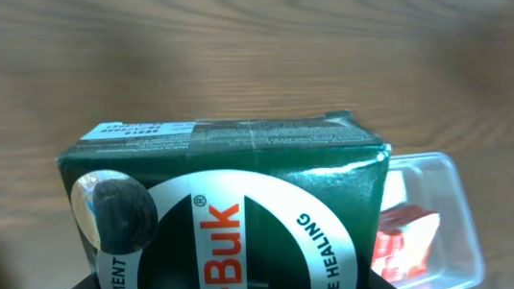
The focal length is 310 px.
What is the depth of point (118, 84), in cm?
33.0
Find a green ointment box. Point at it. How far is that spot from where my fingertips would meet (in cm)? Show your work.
Where the fingertips would meet: pixel (220, 271), depth ≈ 9.5 cm
Green ointment box: pixel (225, 204), depth ≈ 5.8 cm
Ahead = object depth - fingertip depth = 5.8 - 9.5 = -3.7 cm
Right of the fingertips ≈ 0.1 cm
Down from the fingertips ≈ -2.6 cm
Straight-line distance = sqrt(ahead^2 + right^2 + down^2) = sqrt((-3.7)^2 + 0.1^2 + (-2.6)^2) = 4.5 cm
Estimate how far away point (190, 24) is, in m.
0.377
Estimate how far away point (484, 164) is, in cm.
49.5
